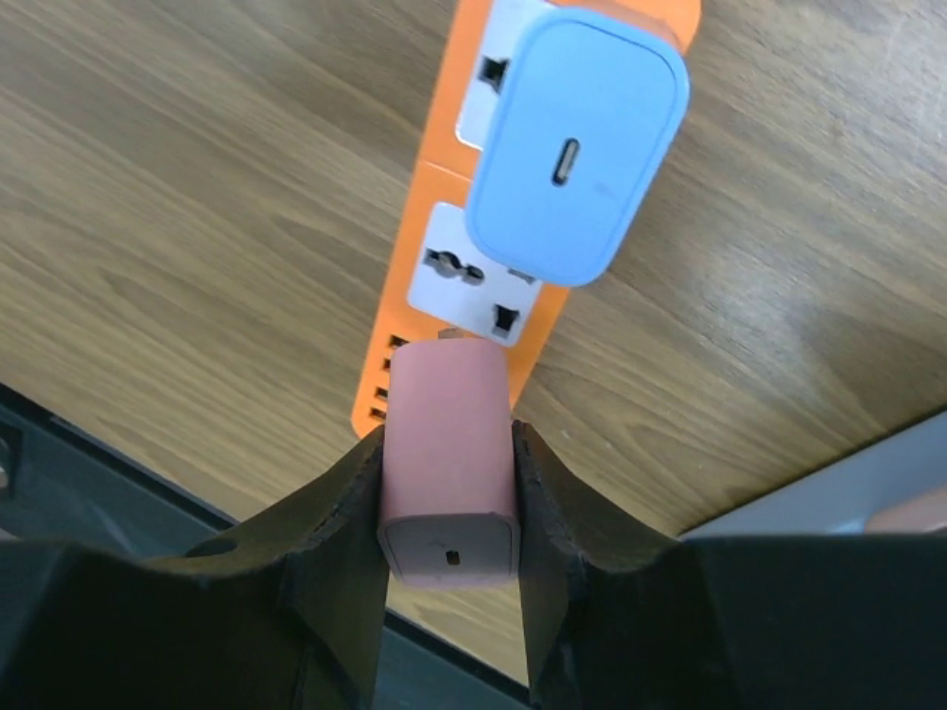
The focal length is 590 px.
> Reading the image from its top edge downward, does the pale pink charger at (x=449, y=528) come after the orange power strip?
yes
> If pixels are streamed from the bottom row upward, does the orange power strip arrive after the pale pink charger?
yes
